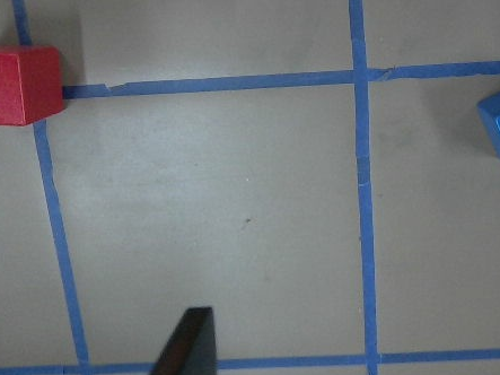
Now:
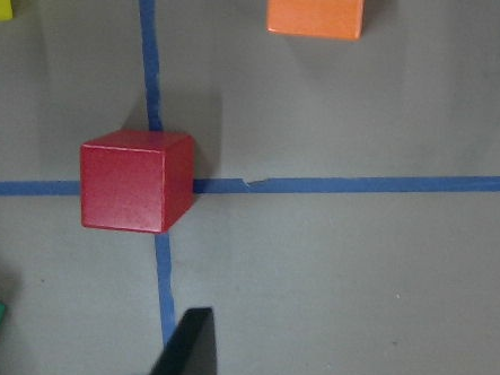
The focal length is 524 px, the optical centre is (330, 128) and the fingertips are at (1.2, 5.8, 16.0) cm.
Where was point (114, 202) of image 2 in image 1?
out of view
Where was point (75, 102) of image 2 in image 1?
out of view
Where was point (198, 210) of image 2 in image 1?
[70, 114]
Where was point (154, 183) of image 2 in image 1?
[14, 82]
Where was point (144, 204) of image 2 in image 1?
[7, 101]
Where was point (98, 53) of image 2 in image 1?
out of view
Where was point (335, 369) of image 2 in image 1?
[201, 245]
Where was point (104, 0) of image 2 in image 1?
out of view
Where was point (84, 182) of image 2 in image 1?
out of view
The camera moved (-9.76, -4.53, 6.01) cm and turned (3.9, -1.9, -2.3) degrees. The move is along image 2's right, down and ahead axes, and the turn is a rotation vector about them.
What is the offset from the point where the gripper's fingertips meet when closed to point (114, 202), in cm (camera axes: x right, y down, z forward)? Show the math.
Same point in image 1: out of view, so can't triangulate
Estimated depth: about 29.1 cm
Right of the camera = (x - centre x) * depth / focal length = (114 - 330) * 29.1 / 524 = -12.0 cm
Down from the camera = (y - centre y) * depth / focal length = (202 - 128) * 29.1 / 524 = 4.1 cm
From the fingertips = (right, down, depth) - fingertips = (-12.0, 4.1, 29.1) - (1.2, 5.8, 16.0) = (-13.2, -1.7, 13.1) cm
Between the fingers? no
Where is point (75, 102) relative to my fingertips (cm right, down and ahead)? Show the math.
Same point in image 1: out of view, so can't triangulate
Estimated depth: about 33.5 cm
Right of the camera = (x - centre x) * depth / focal length = (75 - 330) * 33.5 / 524 = -16.3 cm
Down from the camera = (y - centre y) * depth / focal length = (102 - 128) * 33.5 / 524 = -1.7 cm
From the fingertips = (right, down, depth) - fingertips = (-16.3, -1.7, 33.5) - (1.2, 5.8, 16.0) = (-17.5, -7.5, 17.5) cm
Between the fingers? no
